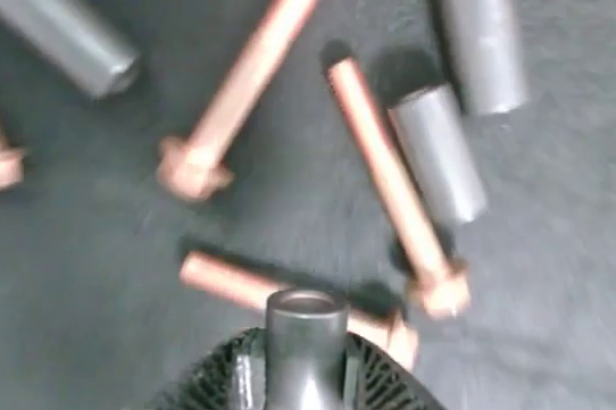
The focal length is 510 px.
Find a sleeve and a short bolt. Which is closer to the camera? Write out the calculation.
Sleeve: at (304, 391), depth ≈ 11.7 cm
Short bolt: at (218, 279), depth ≈ 16.5 cm
Depths: 11.7 < 16.5
Closer to the camera: sleeve
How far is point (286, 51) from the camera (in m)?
0.15
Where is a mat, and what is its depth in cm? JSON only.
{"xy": [88, 262], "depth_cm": 17.6}
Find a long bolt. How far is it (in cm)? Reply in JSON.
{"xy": [389, 183], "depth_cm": 15.0}
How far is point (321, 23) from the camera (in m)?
0.14
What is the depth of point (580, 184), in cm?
15.9
